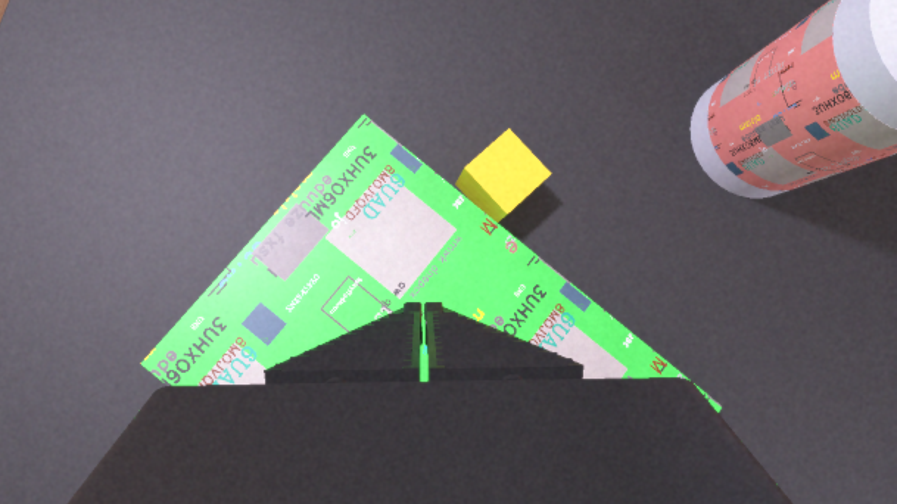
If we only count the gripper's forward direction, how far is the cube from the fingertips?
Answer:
The forward distance from the fingertips along the tool axis to the cube is 8.9 cm.
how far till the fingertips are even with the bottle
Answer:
Along the gripper's pointing direction, the bottle lies ahead of the fingertips by 6.5 cm.
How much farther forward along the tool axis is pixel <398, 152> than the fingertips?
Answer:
In the gripper's forward direction, the gap from the tips to pixel <398, 152> measures 10.3 cm.
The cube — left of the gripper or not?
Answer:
no
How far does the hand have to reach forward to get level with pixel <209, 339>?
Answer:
In the pointing direction, the distance still to close between the jaws and pixel <209, 339> is 5.9 cm.
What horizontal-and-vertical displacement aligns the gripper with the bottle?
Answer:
The in-plane displacement between the gripper axis and the bottle amounts to 14.5 cm to the right and 5.7 cm up.
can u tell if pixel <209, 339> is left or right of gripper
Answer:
To bring the tool in line with pixel <209, 339>, nudge it left.
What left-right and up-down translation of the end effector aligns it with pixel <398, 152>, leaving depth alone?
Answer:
Aligning the claw with pixel <398, 152> in the gripper frame takes 1.1 cm to the left and 3.1 cm up.
